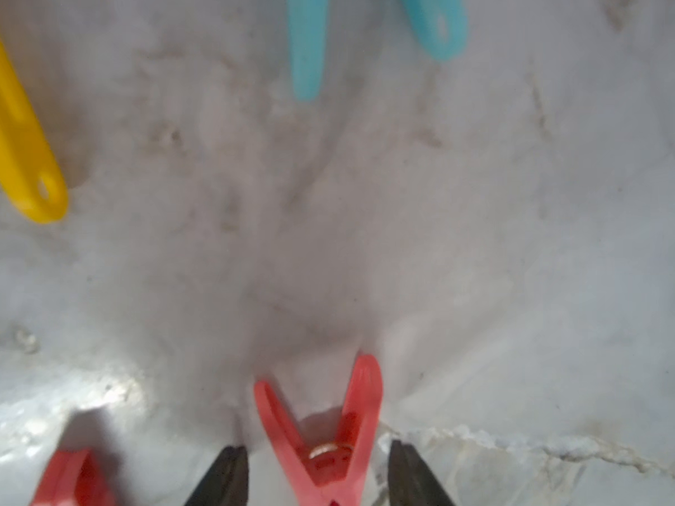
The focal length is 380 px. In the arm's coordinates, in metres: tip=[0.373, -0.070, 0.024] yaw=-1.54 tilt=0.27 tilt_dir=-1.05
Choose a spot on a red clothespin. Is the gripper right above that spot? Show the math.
Red clothespin: at (323, 474)
Spot straight below the gripper: (322, 463)
Offset right in the image ~ 0.000 m
Offset up in the image ~ -0.003 m
Image right, in the arm's axes = (cos(yaw), sin(yaw)) = (cos(-1.54), sin(-1.54)) = (0.031, -1.000)
Image up, in the arm's axes = (-sin(yaw), cos(yaw)) = (1.000, 0.031)
Move = offset right * image right + offset up * image up = 0.000 * (0.031, -1.000) + (-0.003) * (1.000, 0.031) = (-0.003, 0.000) m
New position = tip + move = (0.373, -0.070) + (-0.003, 0.000) = (0.370, -0.070) m
Distance to move = sqrt((-0.003)**2 + 0.000**2) = 0.003 m
Lined up (within 0.02 m)? 0.003 < 0.02, so yes
